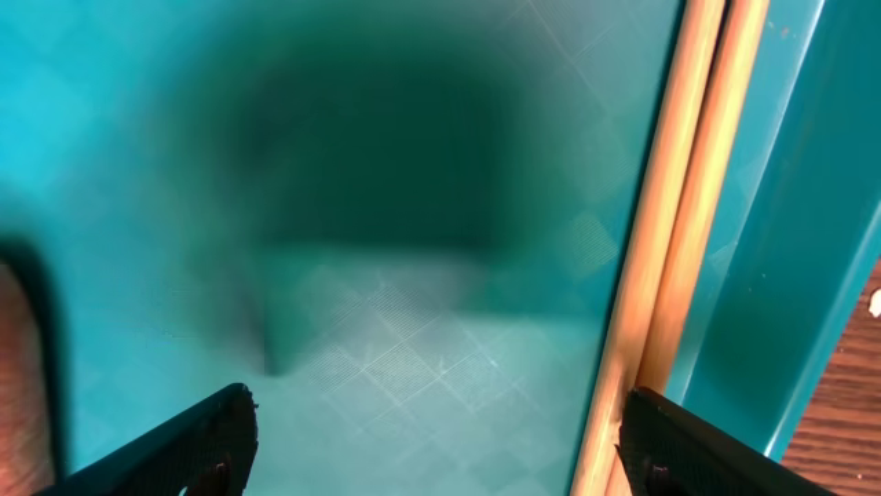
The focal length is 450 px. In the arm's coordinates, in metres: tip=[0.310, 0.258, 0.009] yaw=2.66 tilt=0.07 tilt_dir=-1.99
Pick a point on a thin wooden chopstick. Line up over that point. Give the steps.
Thin wooden chopstick: pixel (698, 32)
Spot straight below the gripper: (436, 371)
Offset right in the image ≈ 0.047 m
Offset up in the image ≈ 0.074 m
Image right, in the arm's axes = (cos(yaw), sin(yaw)) = (cos(2.66), sin(2.66)) = (-0.886, 0.463)
Image up, in the arm's axes = (-sin(yaw), cos(yaw)) = (-0.463, -0.886)
Move = offset right × image right + offset up × image up = 0.047 × (-0.886, 0.463) + 0.074 × (-0.463, -0.886) = (-0.076, -0.044) m
Goal = tip + move = (0.310, 0.258) + (-0.076, -0.044) = (0.234, 0.214) m
Length of the move = √((-0.076)² + (-0.044)²) = 0.088 m
Lined up before the move (within 0.02 m)? 0.088 ≥ 0.02, so no
